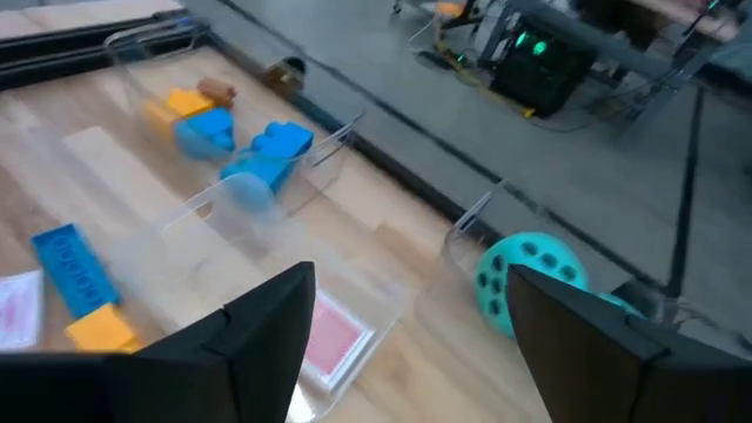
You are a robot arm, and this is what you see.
(1) After swapping the red-and-white card pack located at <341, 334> with the blue brick located at <68, 262>, is the red-and-white card pack on the left or right side of the blue brick located at <68, 262>, as seen by the camera?
Options: left | right
Solution: left
(2) Which way should I push the red-and-white card pack to get it farther from the blue brick located at <68, 262>: right or left, from the camera's view?
Options: right | left
Solution: right
